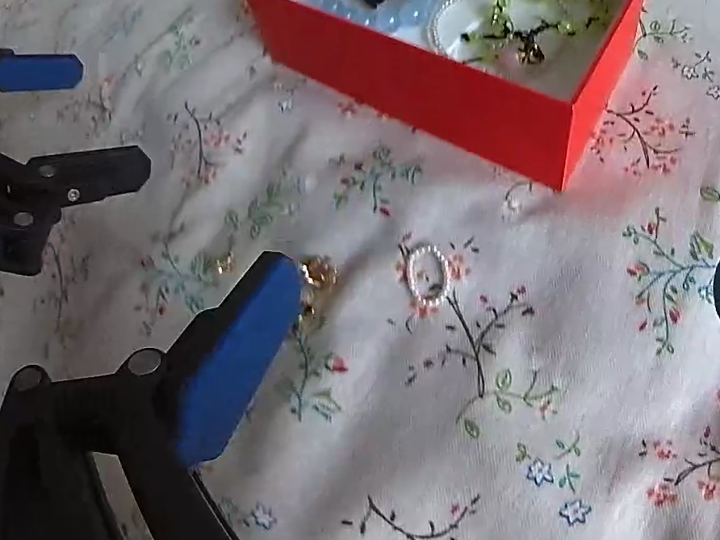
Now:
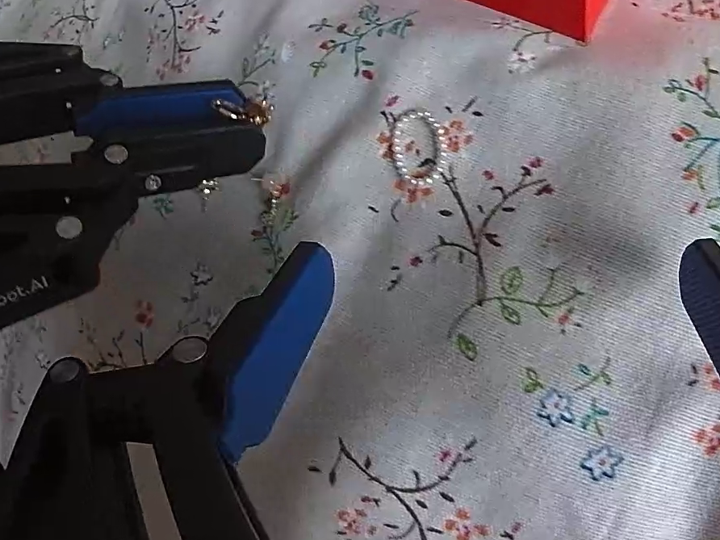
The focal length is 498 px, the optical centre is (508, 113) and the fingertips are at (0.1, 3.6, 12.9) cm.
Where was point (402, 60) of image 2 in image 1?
[414, 203]
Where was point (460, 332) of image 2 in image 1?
[466, 418]
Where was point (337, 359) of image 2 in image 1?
[367, 438]
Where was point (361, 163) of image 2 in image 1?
[381, 285]
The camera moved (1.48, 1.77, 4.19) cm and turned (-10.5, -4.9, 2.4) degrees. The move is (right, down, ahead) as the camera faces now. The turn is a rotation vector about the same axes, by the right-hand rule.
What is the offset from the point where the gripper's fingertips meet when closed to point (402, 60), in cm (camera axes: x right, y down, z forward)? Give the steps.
Same point in image 1: (414, 203)
Lens distortion: small
With the camera's turn undone = (414, 203) rotated by (10.5, 4.9, -2.4) degrees = (461, 113)
Parallax in x = 461 − 402 = 59 px
Pixels from centre = 461 − 508 = -47 px
Depth = (focal length × move right − pixels from centre × move ahead) ÷ parallax = (498 × 1.48 − (-47) × 4.19) ÷ 59 = (737.04 − (-196.93)) ÷ 59 = 933.97 ÷ 59 = 15.8 cm
Right of the camera = (x − centre x) × depth ÷ focal length = (402 − 508) × 15.8 ÷ 498 = -3.4 cm
Down from the camera = (y − centre y) × depth ÷ focal length = (60 − 113) × 15.8 ÷ 498 = -1.7 cm
From the fingertips = (right, down, depth) − fingertips = (-3.4, -1.7, 15.8) − (0.1, 3.6, 12.9) = (-3.5, -5.3, 2.9) cm
Between the fingers? no
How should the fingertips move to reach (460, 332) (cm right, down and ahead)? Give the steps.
Same point in image 1: (466, 418)
Lens distortion: noticeable, but triangulation still works here
With the camera's turn undone = (466, 418) rotated by (10.5, 4.9, -2.4) degrees = (520, 304)
Parallax in x = 520 − 460 = 60 px
Pixels from centre = 520 − 508 = 12 px
Depth = (focal length × move right − pixels from centre × move ahead) ÷ parallax = (498 × 1.48 − 12 × 4.19) ÷ 60 = (737.04 − 50.28) ÷ 60 = 686.76 ÷ 60 = 11.4 cm
Right of the camera ≈ -1.2 cm
Down from the camera ≈ 5.4 cm
From the fingertips = (right, down, depth) − fingertips = (-1.2, 5.4, 11.4) − (0.1, 3.6, 12.9) = (-1.3, 1.8, -1.5) cm
Between the fingers? maybe
